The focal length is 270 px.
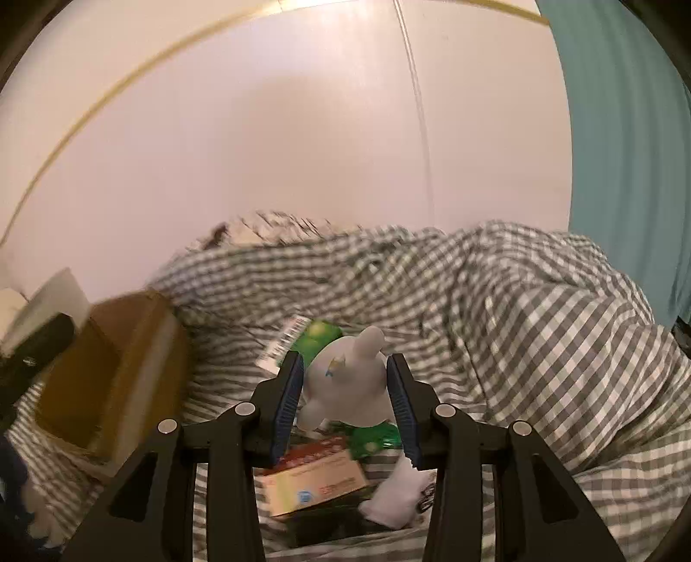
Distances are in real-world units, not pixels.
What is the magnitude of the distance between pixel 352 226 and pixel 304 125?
17.8 cm

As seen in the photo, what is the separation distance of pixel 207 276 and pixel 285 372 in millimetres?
329

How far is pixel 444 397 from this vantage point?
27.3 cm

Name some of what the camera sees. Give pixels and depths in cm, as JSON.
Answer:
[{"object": "smooth white rounded toy", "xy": [346, 385], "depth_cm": 10.8}]

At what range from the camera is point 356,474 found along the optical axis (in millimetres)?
219

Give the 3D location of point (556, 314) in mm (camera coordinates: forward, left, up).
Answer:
(177, -183, -22)

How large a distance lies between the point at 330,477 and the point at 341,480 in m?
0.012

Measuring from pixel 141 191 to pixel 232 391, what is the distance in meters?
0.414

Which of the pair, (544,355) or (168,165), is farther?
(168,165)

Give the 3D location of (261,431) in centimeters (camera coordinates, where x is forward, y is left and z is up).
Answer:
(6.9, 2.5, -4.2)

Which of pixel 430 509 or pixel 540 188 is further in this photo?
pixel 540 188

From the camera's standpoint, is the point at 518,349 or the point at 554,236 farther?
the point at 554,236

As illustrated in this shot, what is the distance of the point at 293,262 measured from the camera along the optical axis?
0.374m

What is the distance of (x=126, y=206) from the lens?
39.5 cm

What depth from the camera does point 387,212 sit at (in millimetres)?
423

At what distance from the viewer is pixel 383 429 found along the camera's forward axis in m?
0.259

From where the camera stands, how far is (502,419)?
0.215 m

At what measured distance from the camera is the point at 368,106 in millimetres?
334
